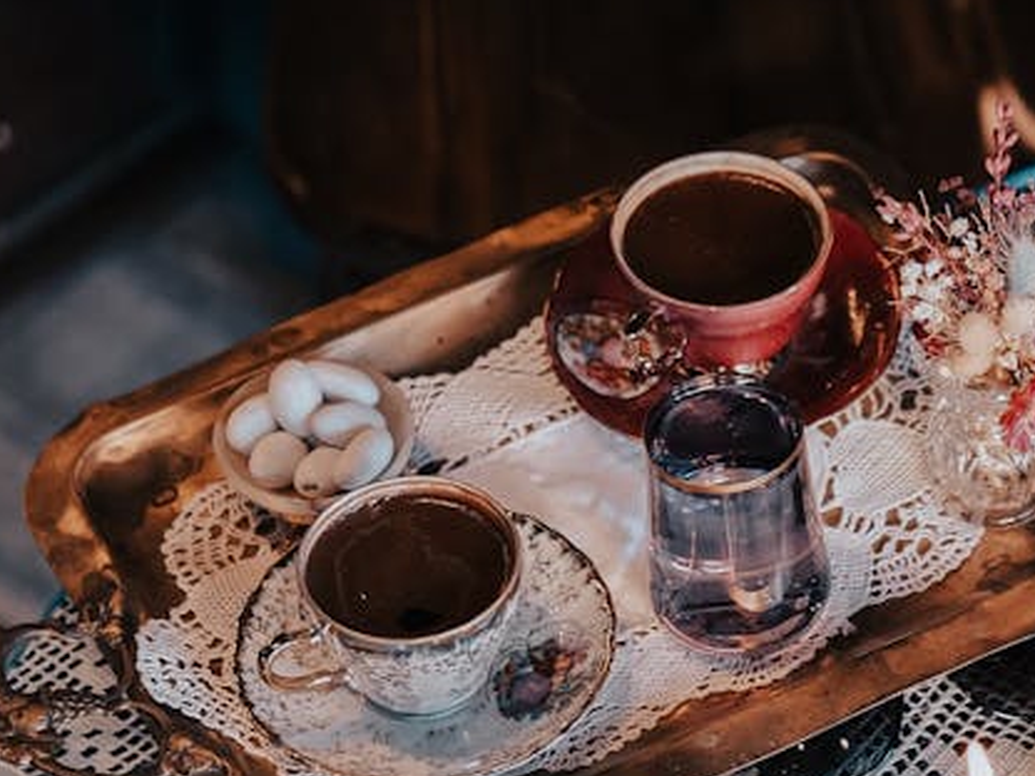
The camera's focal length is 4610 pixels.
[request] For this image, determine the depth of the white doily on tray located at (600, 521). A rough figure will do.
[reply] about 1.5 m
